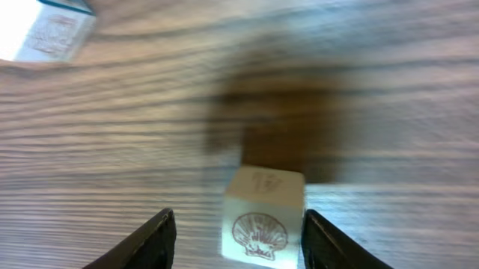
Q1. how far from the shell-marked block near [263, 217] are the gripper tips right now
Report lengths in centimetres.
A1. ~1.2 cm

